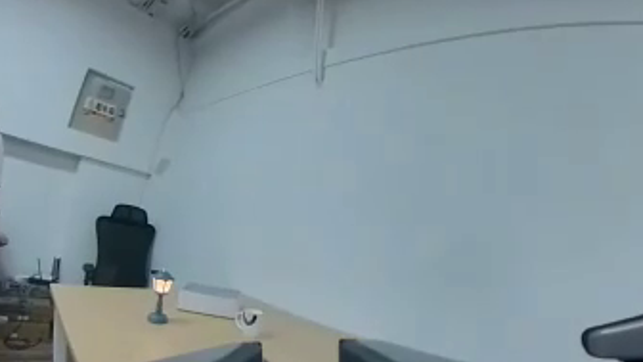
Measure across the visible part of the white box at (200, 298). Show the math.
Actual size ≈ 25.9 cm
Edge pixels: (179, 295), (240, 305)
Size in the image = √((240 − 179)² + (305 − 295)²) = 62 px
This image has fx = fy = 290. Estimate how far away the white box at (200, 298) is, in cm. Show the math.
Depth = focal length × actual size / size in the image = 290 × 25.9 / 62 = 121.1 cm
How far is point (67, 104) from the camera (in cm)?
202.0
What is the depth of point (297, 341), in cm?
102.0
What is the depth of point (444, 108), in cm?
114.5
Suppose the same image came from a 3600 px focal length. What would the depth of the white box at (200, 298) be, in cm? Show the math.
Depth = focal length × actual size / size in the image = 3600 × 25.9 / 62 = 1503.9 cm
